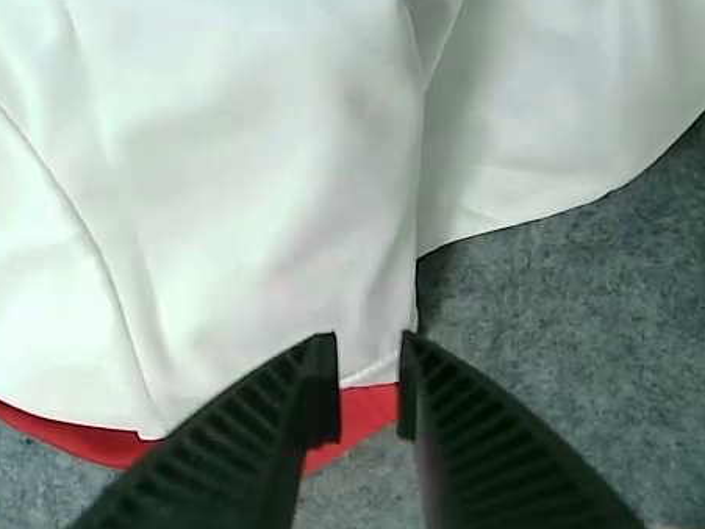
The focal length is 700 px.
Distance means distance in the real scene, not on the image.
[INFO] range the spot at pixel x=596, y=25 to the spot at pixel x=604, y=295: 9 cm
[INFO] distance from camera to the spot at pixel x=596, y=25: 22 cm
[INFO] range to the spot at pixel x=275, y=435: 10 cm
